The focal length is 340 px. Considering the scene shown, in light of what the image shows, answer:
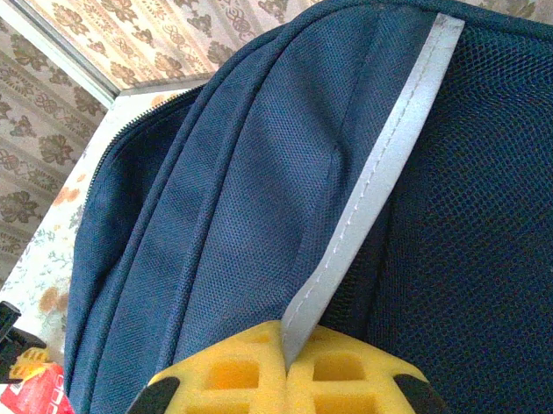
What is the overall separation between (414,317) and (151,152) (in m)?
0.126

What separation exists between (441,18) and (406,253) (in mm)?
63

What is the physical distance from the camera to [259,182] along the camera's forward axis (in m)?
0.104

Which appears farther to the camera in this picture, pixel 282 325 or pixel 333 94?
pixel 333 94

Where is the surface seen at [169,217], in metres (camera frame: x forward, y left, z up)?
(0.126, 0.039, -0.004)

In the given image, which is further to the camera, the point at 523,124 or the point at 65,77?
the point at 65,77

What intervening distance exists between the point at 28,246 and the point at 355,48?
28.92 inches

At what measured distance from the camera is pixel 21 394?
17.39 inches

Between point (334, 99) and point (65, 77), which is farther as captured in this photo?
point (65, 77)

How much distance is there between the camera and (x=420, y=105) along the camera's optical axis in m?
0.075

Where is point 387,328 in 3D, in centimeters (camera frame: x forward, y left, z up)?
(9.0, -2.9, -3.2)

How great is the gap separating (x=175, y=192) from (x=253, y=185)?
0.122 ft

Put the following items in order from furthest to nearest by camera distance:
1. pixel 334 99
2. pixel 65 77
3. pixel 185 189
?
pixel 65 77
pixel 185 189
pixel 334 99

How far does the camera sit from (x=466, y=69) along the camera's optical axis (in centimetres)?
9.4

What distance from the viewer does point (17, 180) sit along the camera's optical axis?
68.5 centimetres

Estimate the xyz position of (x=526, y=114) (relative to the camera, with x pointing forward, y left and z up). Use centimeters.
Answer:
(9.6, -7.1, 2.6)

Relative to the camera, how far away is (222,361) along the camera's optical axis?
0.071 m

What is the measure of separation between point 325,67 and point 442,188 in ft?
0.164

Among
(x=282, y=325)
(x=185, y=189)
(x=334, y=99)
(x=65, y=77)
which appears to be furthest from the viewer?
(x=65, y=77)

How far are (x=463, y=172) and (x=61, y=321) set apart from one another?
586 mm

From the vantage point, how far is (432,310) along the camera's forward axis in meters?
0.090

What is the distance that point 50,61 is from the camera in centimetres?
71.5

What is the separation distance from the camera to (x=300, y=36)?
0.111 m
